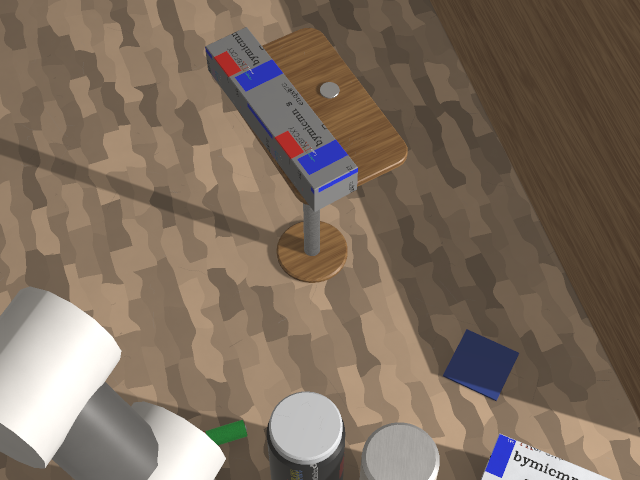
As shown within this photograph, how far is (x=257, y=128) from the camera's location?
1072 millimetres

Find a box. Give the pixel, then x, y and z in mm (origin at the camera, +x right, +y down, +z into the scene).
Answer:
(282, 119), at (-34, -110, 1050)

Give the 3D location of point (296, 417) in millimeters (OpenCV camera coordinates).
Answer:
(-22, 166, 1075)

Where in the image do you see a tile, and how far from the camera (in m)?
(481, 365), 1.253 m

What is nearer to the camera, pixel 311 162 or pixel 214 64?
pixel 311 162

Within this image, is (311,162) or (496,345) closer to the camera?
(311,162)

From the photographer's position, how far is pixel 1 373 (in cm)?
89.7

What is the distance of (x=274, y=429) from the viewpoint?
1.069 metres

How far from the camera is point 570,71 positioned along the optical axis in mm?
1664

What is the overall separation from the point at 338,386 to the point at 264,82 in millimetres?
358

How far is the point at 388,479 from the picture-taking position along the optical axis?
1075 millimetres

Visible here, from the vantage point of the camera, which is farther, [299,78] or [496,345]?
[496,345]

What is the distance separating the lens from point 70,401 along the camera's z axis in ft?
3.018

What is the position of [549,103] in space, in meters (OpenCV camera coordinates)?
(0.354, -0.210, 1.772)

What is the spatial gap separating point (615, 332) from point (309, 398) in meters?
0.820

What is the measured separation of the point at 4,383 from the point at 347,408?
1.445 feet

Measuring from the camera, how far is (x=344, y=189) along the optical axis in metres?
1.039

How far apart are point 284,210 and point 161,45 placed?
303 mm

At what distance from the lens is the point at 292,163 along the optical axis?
3.374 feet
